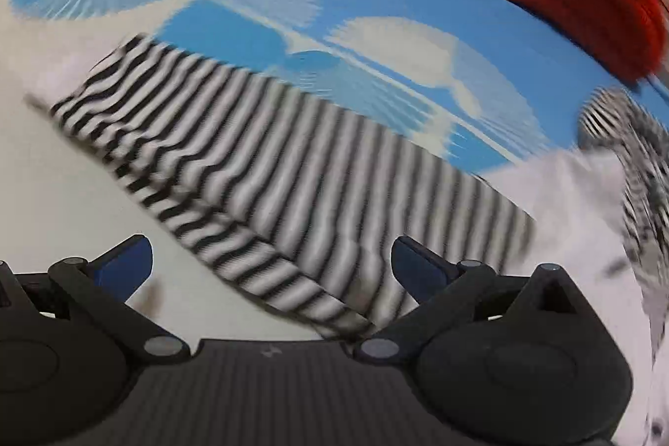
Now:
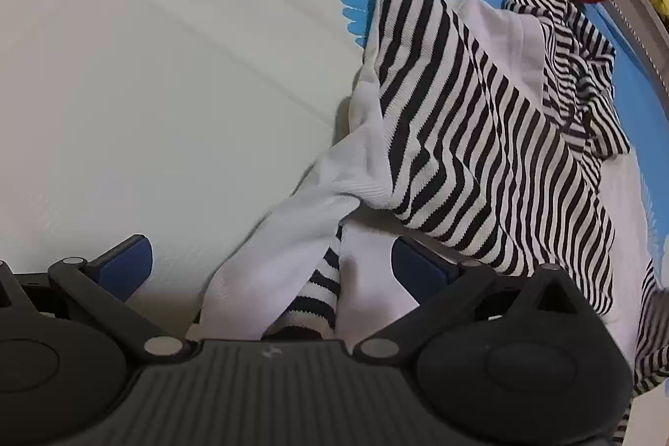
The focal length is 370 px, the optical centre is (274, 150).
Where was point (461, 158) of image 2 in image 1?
hidden
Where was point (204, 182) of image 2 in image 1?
out of view
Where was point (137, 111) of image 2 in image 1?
hidden
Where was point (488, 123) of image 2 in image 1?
hidden
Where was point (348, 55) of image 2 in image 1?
hidden
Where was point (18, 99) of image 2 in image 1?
hidden
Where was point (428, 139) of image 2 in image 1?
hidden
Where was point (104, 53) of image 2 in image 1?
hidden
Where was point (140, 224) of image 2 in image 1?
out of view
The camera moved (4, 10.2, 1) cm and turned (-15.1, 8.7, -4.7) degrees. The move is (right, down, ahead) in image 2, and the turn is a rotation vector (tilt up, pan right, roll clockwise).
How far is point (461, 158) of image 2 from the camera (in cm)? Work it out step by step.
Match in image 1: hidden, so can't triangulate
Estimated depth ~ 22.0 cm
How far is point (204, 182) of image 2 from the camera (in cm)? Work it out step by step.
Match in image 1: out of view, so can't triangulate
Estimated depth ~ 18.3 cm
